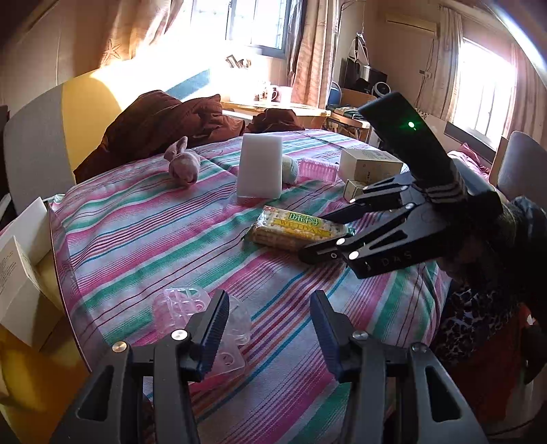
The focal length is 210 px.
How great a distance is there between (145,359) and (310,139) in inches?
24.01

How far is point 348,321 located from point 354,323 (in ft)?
0.222

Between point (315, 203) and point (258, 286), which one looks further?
point (315, 203)

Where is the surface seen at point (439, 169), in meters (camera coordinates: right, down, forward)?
(0.107, -0.044, 0.094)

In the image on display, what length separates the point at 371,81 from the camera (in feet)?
5.874

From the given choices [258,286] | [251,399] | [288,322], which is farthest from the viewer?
[258,286]

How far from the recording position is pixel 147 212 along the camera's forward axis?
230 mm

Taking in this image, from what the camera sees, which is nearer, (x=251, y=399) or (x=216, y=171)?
(x=251, y=399)

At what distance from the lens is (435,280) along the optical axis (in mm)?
182

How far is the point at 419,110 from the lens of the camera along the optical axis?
5.827 ft

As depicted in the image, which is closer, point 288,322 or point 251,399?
point 251,399

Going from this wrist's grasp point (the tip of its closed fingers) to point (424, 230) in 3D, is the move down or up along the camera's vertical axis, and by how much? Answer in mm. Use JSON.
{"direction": "up", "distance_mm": 40}

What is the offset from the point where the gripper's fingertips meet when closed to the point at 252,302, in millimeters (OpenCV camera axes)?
(-12, 13, 20)

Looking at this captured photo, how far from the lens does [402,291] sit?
0.166m

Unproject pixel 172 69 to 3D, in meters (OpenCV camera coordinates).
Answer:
(-0.447, -0.784, 0.658)

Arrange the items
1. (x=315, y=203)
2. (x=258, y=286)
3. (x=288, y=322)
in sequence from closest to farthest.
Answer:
(x=288, y=322) → (x=258, y=286) → (x=315, y=203)

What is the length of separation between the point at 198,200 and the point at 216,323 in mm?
203

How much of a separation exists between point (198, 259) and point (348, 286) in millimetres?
134

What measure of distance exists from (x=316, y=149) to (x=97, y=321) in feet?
1.741

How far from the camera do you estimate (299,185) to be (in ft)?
1.026

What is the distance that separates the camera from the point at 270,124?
1.916 ft

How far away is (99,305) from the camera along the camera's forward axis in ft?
0.407

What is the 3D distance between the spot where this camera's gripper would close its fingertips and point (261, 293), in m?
0.028

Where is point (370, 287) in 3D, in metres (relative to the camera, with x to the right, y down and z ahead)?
(0.091, 0.043, 0.170)

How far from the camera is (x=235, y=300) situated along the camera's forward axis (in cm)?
14.4

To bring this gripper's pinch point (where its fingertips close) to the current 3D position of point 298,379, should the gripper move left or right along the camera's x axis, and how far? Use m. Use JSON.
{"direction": "right", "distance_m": 0.019}

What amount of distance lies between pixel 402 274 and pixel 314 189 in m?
0.181
